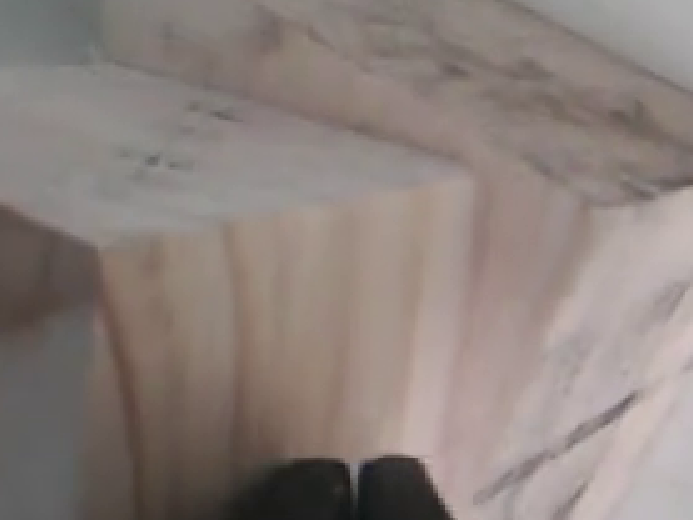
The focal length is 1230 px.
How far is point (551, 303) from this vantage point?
142 mm

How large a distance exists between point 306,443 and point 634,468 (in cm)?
11.3

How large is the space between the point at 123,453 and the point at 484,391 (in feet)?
0.190

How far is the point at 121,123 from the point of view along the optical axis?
132 mm

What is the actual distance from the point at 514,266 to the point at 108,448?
58mm

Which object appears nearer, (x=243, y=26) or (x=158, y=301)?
(x=158, y=301)

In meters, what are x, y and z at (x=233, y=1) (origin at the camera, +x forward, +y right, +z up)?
(0.158, -0.015, 0.034)

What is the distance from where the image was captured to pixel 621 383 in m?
0.183

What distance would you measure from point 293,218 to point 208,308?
13 mm

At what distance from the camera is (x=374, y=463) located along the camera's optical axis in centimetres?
11.5

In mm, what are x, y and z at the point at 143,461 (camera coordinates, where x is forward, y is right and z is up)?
(105, -17, -17)

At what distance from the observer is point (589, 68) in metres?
0.194

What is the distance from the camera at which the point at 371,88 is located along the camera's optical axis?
0.487ft

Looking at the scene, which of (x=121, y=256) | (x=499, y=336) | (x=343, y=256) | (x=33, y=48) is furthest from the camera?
(x=33, y=48)

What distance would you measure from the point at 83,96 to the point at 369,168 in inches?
1.35

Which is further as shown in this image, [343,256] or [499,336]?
[499,336]

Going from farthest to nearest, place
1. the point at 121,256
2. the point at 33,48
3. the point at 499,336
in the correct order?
1. the point at 33,48
2. the point at 499,336
3. the point at 121,256

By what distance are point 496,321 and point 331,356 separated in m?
0.028

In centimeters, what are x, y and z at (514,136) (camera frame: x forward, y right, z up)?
(14.8, 2.0, 1.5)

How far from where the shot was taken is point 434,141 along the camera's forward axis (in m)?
0.145

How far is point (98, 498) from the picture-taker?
102mm

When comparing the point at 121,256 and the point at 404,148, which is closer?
the point at 121,256

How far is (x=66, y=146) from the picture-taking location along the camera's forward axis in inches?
4.70
